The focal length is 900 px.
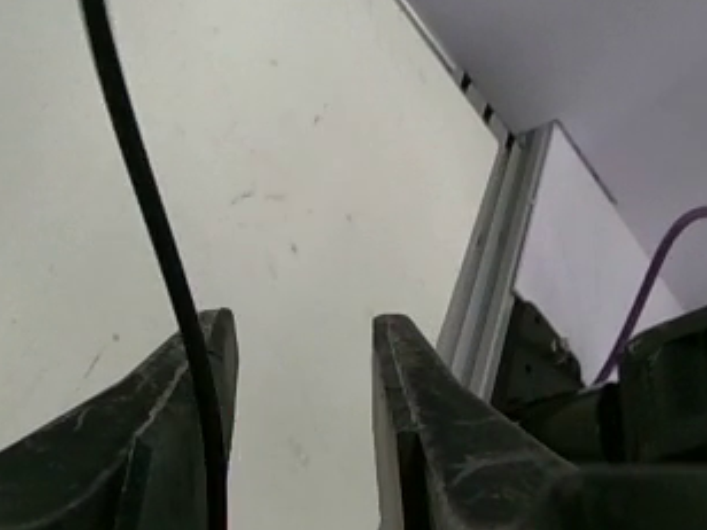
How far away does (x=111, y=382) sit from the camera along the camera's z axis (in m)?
0.33

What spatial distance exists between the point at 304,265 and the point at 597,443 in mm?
177

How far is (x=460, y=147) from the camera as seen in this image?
0.58 metres

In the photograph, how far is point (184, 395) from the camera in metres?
0.10

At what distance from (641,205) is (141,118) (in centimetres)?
49.0

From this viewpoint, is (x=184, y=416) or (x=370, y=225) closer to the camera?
(x=184, y=416)

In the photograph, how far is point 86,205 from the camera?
34.1cm

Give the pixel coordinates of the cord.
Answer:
(111, 86)

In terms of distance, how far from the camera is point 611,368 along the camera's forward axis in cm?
63.2

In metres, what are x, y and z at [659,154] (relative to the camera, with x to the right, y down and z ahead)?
(0.238, -0.086, 0.700)

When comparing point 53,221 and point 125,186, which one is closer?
point 53,221

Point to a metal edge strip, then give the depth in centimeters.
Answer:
(494, 274), 57.3 centimeters

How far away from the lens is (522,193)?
2.098 feet

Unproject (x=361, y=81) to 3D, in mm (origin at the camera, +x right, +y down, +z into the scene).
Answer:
(5, -107, 520)

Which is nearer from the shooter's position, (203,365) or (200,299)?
(203,365)

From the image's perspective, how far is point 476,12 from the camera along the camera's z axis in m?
0.65

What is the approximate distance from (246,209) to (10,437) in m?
0.16

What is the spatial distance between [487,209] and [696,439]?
0.23 m

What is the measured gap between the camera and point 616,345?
25.42 inches
